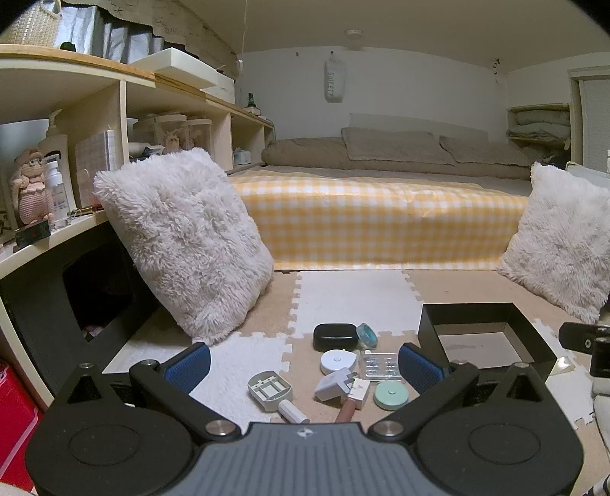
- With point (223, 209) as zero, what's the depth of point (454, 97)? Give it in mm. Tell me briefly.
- 1151 mm farther.
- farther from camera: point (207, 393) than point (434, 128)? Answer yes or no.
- No.
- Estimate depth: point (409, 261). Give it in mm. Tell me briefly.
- About 762 mm.
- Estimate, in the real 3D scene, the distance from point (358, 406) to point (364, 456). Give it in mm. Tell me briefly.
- Estimated: 335 mm.
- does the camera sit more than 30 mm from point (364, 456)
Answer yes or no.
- Yes.
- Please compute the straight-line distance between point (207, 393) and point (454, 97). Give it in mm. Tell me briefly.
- About 2469 mm apart.
